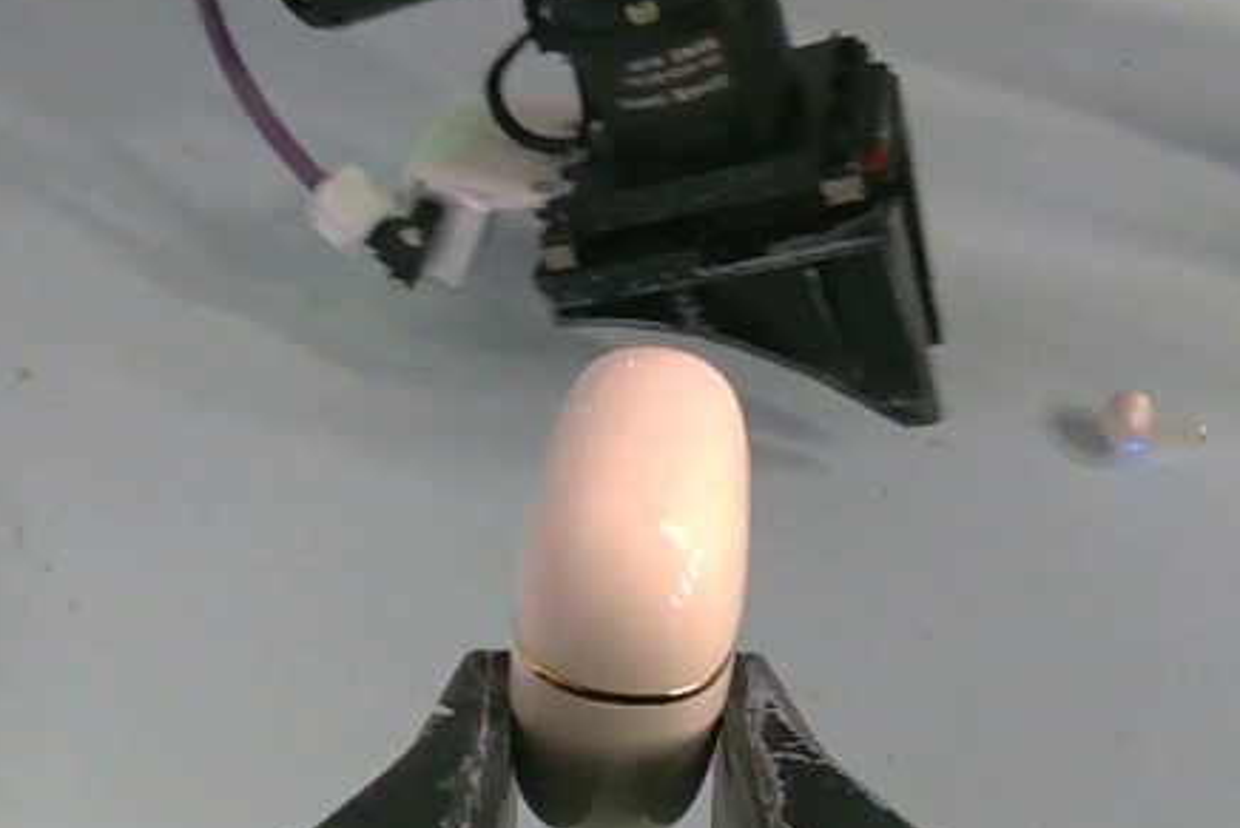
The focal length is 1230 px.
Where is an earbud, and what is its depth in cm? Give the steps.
Location: (632, 556)
Endpoints: (517, 573), (741, 617)
Size in pixels = √((741 - 517)² + (617 - 573)²) = 228 px
Physical size ≈ 2.2 cm
Distance from the camera = focal length · physical size / size in pixels = 1230 · 2.2 / 228 = 11.9 cm
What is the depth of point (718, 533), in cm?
11.9
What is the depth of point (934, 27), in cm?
49.4
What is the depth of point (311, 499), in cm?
37.6
